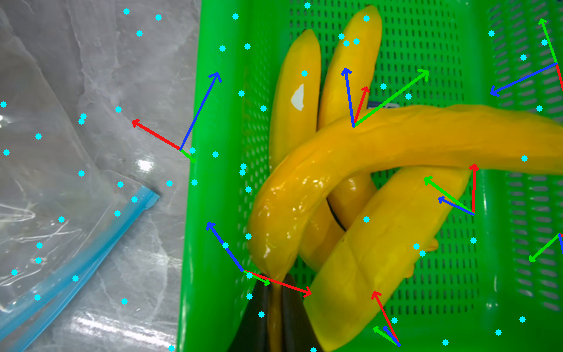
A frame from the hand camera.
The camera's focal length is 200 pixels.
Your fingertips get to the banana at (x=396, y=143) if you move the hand 6.0 centimetres to the right, 5.5 centimetres up and 3.3 centimetres forward.
